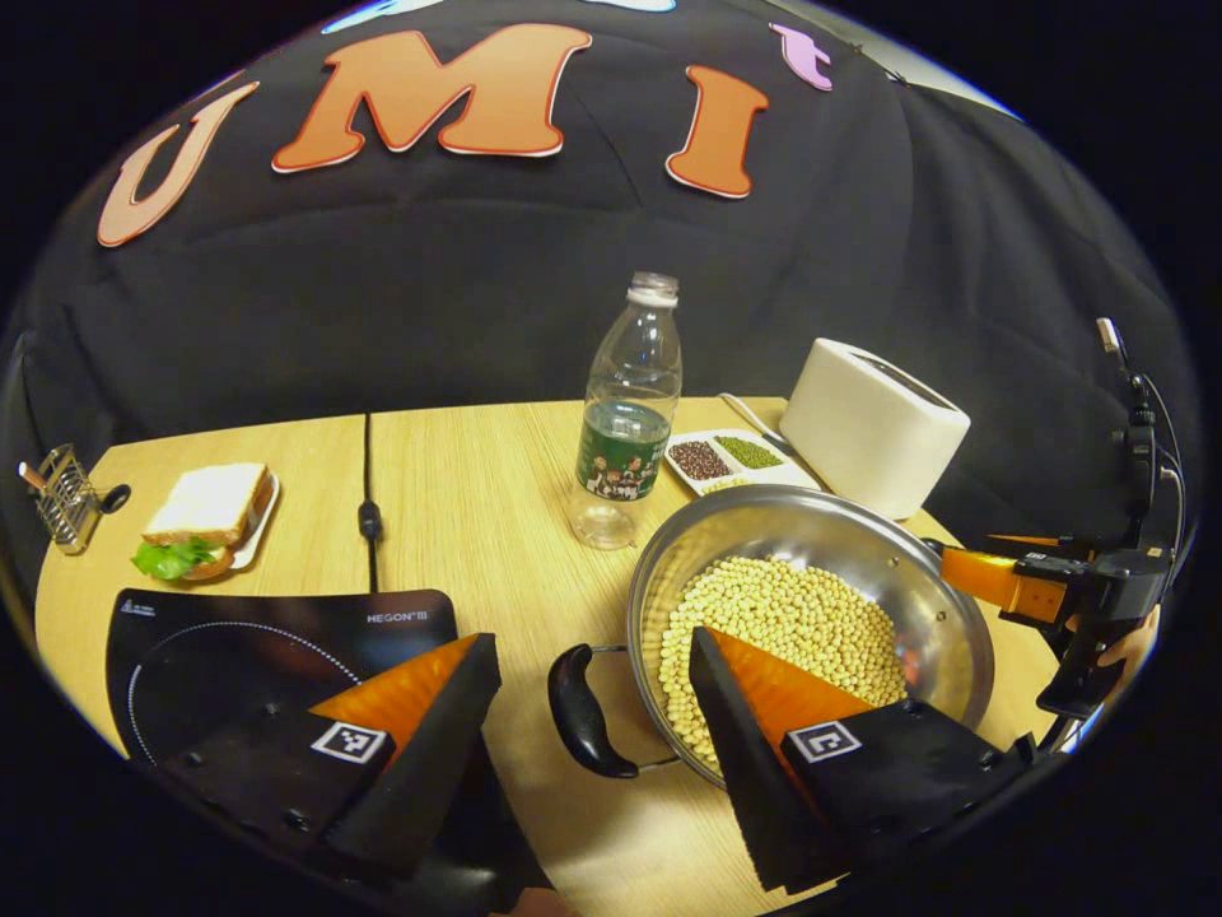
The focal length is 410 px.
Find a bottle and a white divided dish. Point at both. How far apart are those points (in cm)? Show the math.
Bottle: pixel (633, 390), depth: about 19.9 cm
White divided dish: pixel (786, 473), depth: about 38.7 cm
Difference across the image: about 19.2 cm
Depth difference = 38.7 - 19.9 = 18.8 cm
Total distance = sqrt(difference across the image^2 + depth difference^2) = sqrt(19.2^2 + 18.8^2) = 26.9 cm
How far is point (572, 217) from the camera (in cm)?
42.0
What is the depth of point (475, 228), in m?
0.39
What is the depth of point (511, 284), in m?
0.45
